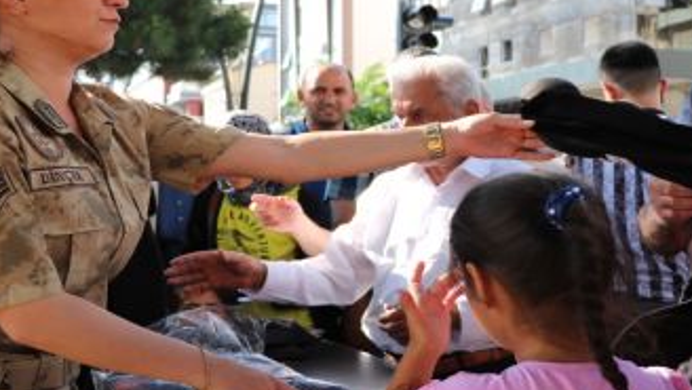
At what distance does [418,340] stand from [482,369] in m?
0.90

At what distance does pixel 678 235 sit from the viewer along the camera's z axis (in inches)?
96.9

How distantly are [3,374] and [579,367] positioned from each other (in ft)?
3.18

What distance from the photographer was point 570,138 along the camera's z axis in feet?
7.10

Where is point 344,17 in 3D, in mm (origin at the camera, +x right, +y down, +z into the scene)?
(-27, -9644, 59641)

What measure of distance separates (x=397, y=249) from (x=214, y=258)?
502mm

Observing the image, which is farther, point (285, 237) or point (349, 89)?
point (349, 89)

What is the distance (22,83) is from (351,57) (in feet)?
189

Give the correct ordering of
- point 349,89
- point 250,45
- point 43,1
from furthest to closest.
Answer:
point 250,45
point 349,89
point 43,1

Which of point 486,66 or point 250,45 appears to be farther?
point 486,66

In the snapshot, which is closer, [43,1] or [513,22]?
[43,1]

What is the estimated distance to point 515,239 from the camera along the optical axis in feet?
5.30

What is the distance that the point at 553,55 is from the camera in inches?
1557

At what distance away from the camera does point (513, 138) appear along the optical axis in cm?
243

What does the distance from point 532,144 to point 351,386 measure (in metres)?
0.67

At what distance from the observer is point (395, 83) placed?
323 centimetres

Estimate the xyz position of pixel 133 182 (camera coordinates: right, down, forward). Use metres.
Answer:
(-0.40, -0.02, 2.11)

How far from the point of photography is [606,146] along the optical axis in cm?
208

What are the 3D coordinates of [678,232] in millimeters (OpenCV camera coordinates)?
(764, 88, 2454)

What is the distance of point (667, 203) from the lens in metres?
2.24

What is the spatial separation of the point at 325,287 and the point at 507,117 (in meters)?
0.95

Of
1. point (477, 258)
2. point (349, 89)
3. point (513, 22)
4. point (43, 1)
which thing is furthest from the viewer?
point (513, 22)

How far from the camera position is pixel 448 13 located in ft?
155
